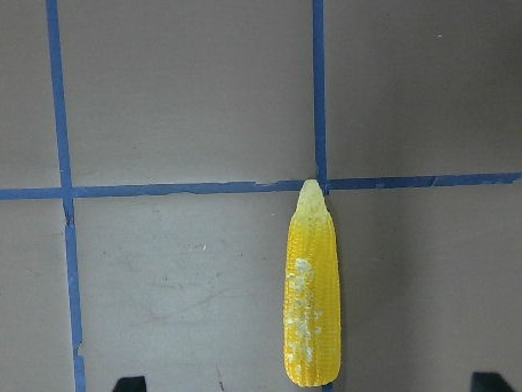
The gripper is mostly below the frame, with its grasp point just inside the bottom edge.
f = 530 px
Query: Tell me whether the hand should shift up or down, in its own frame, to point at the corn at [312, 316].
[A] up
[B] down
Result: B
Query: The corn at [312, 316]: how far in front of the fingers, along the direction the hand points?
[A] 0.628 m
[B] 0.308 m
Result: B
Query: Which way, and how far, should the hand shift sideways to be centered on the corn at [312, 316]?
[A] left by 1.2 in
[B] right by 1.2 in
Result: B
